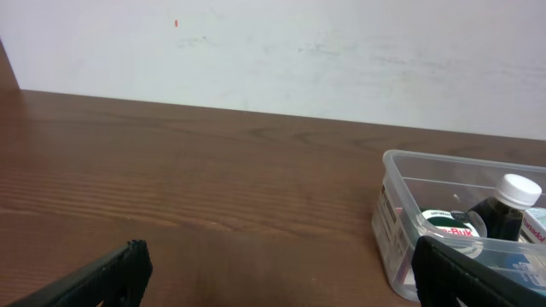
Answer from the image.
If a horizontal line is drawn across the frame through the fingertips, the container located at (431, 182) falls above it.
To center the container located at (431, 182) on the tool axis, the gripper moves 19 cm right and 10 cm down.
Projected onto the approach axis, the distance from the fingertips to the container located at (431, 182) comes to 21 cm.
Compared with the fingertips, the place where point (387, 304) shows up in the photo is lower.
